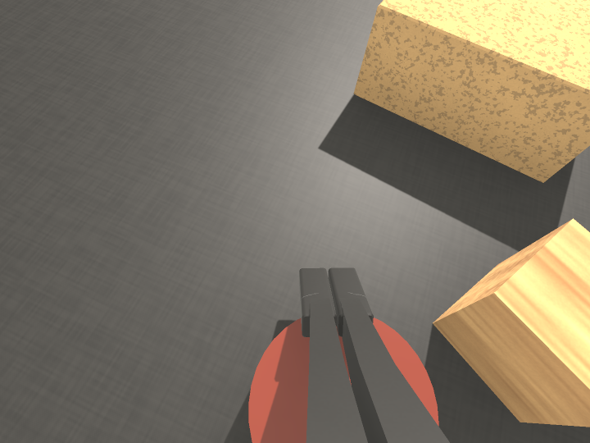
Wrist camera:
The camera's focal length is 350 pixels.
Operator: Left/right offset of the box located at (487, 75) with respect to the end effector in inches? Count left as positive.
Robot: -2.8
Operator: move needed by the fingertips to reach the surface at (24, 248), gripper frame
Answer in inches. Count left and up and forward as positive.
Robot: [4.8, 0.2, 0.6]
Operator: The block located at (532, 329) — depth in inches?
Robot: 3.8
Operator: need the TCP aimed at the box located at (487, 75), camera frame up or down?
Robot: up
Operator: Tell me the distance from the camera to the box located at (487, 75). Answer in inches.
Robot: 5.9
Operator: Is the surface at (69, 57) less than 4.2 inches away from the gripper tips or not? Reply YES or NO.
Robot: NO
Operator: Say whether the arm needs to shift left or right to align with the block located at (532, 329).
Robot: right
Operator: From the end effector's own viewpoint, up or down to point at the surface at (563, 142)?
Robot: up
